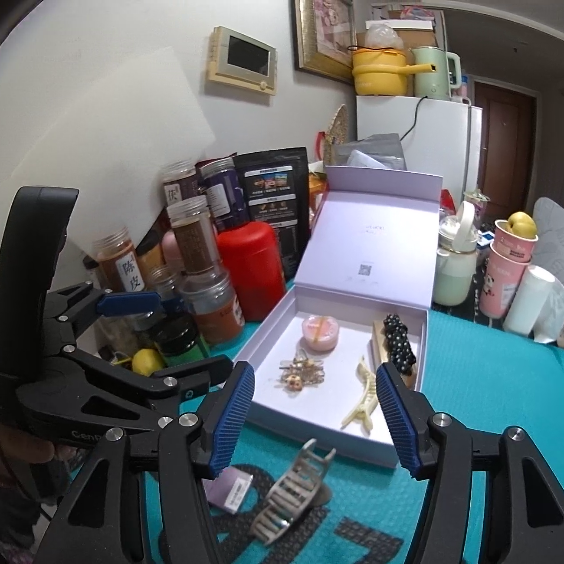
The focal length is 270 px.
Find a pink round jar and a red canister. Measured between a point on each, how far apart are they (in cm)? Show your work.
Pink round jar: pixel (320, 332), depth ≈ 37.9 cm
Red canister: pixel (253, 269), depth ≈ 40.2 cm
Difference across the image ≈ 13.9 cm
Depth difference = 40.2 − 37.9 = 2.3 cm
Total distance = √(difference across the image² + depth difference²) = √(13.9² + 2.3²) = 14.1 cm
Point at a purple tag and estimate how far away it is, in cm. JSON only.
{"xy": [229, 488], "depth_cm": 21.5}
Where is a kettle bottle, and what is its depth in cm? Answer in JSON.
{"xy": [457, 260], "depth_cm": 40.8}
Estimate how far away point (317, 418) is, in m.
0.302
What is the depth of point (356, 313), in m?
0.422
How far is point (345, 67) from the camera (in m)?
0.779
